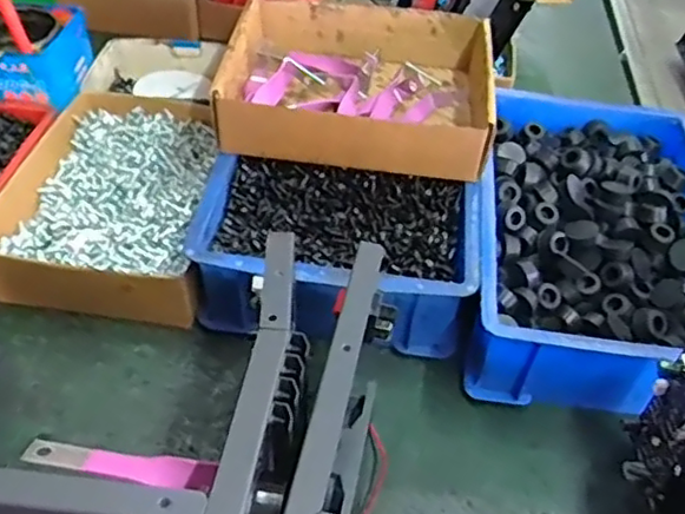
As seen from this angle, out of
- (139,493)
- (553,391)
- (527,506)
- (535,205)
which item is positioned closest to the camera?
(139,493)

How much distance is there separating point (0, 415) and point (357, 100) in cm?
37.2

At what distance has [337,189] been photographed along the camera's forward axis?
580mm

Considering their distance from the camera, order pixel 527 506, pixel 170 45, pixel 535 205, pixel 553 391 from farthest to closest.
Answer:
pixel 170 45 > pixel 535 205 > pixel 553 391 > pixel 527 506

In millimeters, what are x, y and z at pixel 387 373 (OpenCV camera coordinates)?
(34, 87, 524)

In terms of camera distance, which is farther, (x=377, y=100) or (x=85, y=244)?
(x=377, y=100)

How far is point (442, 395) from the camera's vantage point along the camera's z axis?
0.52 metres

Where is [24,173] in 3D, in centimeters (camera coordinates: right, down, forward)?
(-25.2, -6.6, 57.6)

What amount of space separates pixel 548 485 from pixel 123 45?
1.928 feet

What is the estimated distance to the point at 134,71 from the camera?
0.76 metres

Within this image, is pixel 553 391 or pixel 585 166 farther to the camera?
pixel 585 166

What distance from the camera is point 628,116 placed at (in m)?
0.67

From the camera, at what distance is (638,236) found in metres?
0.56

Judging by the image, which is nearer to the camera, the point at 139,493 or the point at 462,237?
the point at 139,493

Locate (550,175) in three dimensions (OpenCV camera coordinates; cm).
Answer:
(17.8, -7.0, 59.6)

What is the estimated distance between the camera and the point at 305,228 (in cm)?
56.2

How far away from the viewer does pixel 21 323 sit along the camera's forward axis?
0.54 metres

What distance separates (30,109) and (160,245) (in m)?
0.21

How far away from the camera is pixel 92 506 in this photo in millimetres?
296

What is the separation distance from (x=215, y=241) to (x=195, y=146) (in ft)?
0.54

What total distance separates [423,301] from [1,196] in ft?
1.08

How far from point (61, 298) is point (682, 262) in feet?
1.60

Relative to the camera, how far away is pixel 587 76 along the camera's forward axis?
0.93 metres
